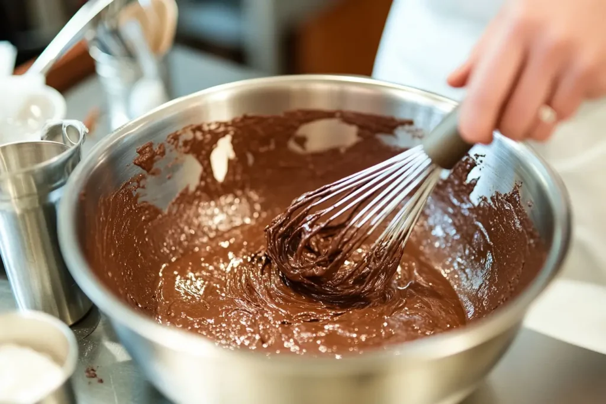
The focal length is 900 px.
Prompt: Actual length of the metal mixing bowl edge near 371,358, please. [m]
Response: 0.262

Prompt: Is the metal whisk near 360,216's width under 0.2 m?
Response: Yes

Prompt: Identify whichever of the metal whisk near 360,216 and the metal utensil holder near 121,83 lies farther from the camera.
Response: metal utensil holder

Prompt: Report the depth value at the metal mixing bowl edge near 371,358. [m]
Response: 0.451

